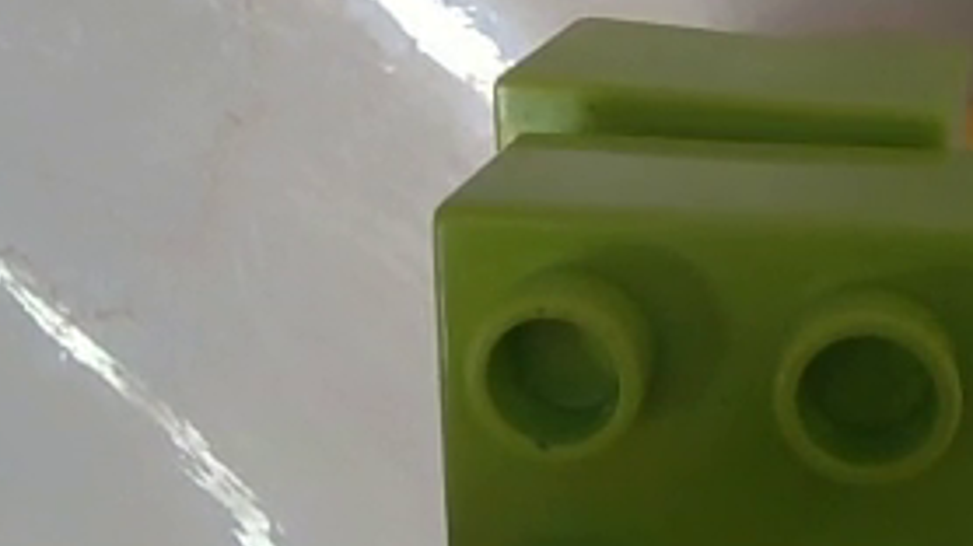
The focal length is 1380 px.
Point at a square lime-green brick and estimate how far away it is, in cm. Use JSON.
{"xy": [610, 75], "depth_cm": 9.4}
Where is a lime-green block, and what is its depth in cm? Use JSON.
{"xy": [726, 355], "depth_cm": 7.4}
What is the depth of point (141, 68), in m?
0.172
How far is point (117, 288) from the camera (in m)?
0.186
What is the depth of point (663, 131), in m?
0.090
